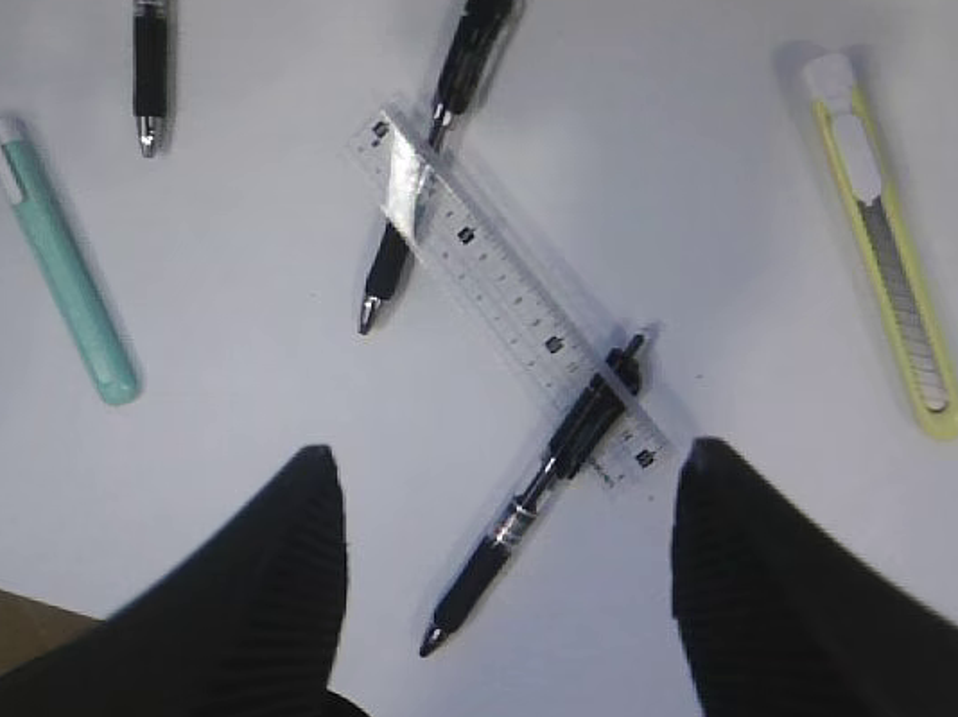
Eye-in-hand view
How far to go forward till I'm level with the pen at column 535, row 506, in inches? 6.1 inches.
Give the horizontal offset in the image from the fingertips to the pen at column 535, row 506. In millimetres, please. 14 millimetres to the right.
